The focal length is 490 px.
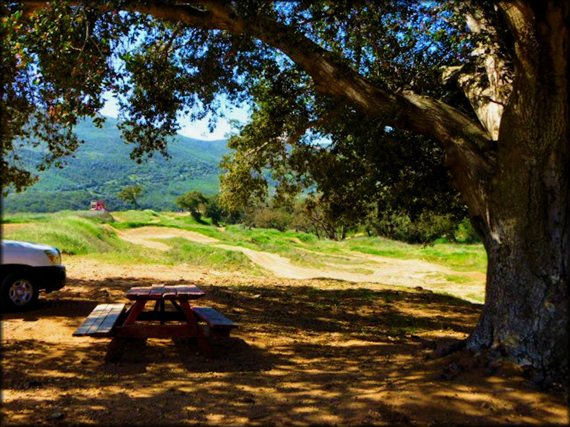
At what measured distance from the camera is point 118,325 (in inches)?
252

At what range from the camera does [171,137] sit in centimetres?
1105

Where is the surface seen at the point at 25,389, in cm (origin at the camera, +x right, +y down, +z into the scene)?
(-250, 170, 471)

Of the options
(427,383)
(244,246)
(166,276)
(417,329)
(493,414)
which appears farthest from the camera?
(244,246)

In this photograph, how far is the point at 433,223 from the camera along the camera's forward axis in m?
28.8

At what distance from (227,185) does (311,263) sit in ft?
49.4

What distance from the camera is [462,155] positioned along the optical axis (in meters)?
5.83

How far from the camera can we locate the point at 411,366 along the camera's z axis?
5273 mm

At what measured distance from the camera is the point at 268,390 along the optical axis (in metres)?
4.86

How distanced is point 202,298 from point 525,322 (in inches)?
260

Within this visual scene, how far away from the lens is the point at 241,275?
16.9 metres

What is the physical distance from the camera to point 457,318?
9219 mm

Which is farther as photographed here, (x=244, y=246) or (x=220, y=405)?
(x=244, y=246)

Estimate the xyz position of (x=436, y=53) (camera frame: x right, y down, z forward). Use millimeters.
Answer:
(2722, -2882, 8773)

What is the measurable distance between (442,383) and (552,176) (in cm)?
236

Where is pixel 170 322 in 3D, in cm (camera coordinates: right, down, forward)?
(-194, 184, 826)

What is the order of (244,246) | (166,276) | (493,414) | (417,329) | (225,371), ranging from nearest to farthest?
(493,414), (225,371), (417,329), (166,276), (244,246)

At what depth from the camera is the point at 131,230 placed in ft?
132

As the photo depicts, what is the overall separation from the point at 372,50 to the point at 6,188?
10.4 meters

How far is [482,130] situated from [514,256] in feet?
6.70

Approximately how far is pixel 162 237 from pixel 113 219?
24.8 ft

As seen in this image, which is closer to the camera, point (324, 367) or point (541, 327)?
point (541, 327)

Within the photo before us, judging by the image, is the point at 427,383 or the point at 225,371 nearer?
the point at 427,383
